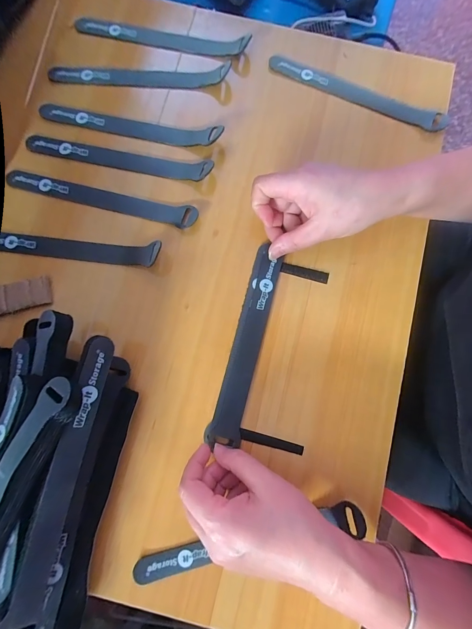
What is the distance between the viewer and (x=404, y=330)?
28.5cm

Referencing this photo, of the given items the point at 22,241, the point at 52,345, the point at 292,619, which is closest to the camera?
the point at 52,345

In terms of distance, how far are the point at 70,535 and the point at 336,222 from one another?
0.329 meters

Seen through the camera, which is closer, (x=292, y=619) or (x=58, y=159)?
(x=292, y=619)

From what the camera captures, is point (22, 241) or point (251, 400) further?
point (22, 241)

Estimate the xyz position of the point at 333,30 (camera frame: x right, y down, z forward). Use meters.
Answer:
(0.139, -0.404, 0.420)

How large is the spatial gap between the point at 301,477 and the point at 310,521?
58mm

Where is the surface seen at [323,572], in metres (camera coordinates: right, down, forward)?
(0.056, 0.166, 0.190)

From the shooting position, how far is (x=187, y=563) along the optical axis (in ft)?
0.823

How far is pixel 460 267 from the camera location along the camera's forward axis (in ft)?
1.085

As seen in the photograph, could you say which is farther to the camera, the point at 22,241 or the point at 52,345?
the point at 22,241

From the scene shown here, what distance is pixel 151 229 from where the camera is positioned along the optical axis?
12.00 inches

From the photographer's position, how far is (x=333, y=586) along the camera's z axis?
0.191 m

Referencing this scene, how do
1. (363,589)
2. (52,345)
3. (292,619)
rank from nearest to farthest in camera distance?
(363,589) < (52,345) < (292,619)

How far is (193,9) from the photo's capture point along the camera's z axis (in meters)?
0.359

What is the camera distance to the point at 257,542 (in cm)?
19.1

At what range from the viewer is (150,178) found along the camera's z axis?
12.38 inches

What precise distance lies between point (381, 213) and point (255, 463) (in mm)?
227

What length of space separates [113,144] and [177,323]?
213 millimetres

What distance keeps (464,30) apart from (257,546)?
5.793 ft

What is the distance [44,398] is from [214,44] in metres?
0.419

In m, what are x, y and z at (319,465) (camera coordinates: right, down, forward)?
(0.075, 0.136, 0.266)

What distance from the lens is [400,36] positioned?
1.065 metres
